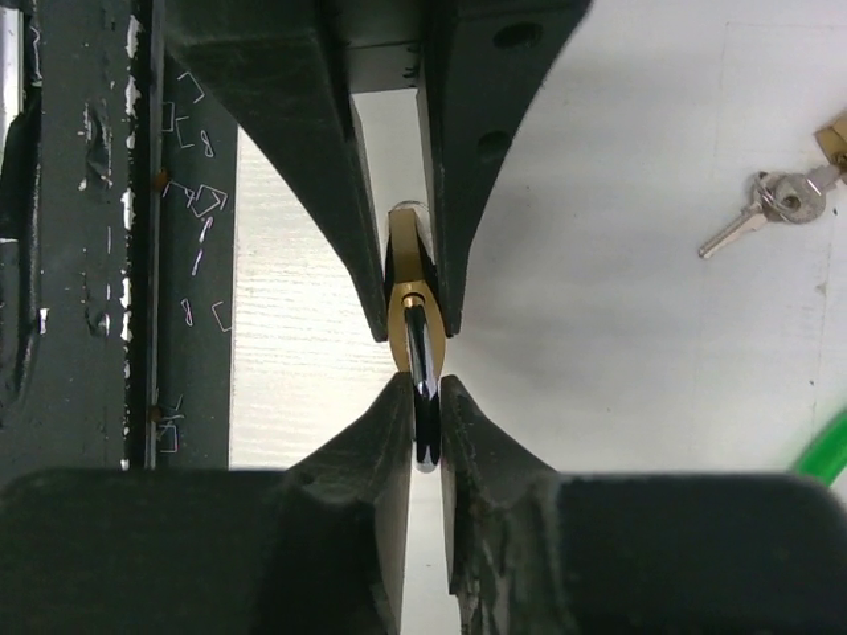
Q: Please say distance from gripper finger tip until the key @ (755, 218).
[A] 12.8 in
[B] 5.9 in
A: [B]
